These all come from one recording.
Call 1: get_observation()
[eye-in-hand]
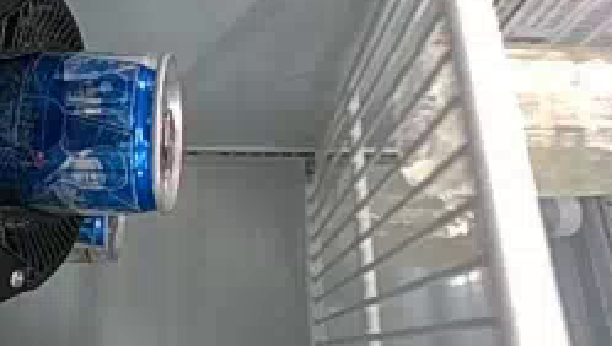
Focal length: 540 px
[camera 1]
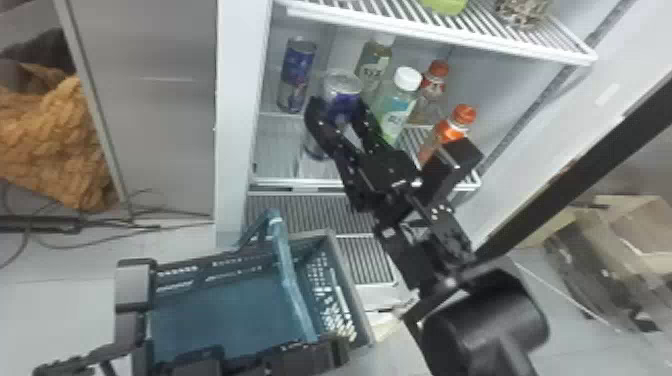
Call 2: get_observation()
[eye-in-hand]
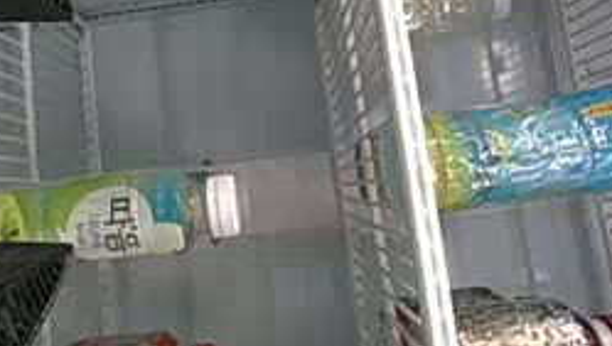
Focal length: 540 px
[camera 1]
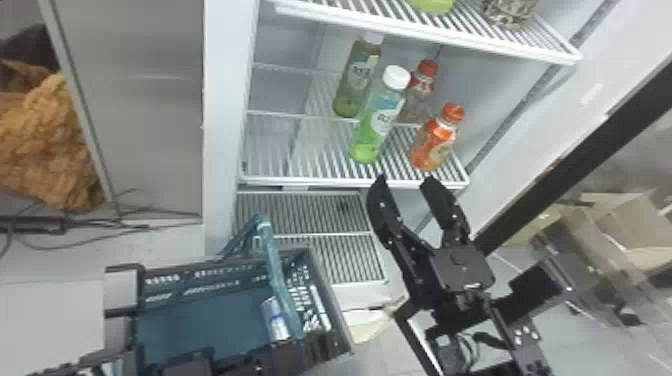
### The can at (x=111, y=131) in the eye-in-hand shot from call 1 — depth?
Somewhere near 0.144 m.

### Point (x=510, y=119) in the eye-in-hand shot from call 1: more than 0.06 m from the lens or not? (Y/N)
Y.

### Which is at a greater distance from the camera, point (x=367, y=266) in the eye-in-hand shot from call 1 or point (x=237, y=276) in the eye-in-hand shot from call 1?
It would be point (x=237, y=276) in the eye-in-hand shot from call 1.

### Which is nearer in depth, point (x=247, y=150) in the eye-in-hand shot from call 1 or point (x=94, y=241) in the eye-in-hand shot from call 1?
point (x=94, y=241) in the eye-in-hand shot from call 1

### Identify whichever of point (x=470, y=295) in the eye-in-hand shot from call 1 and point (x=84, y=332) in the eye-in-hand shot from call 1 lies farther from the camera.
Point (x=470, y=295) in the eye-in-hand shot from call 1 is farther.

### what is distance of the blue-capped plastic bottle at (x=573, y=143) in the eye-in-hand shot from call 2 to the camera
It's about 0.330 m away.

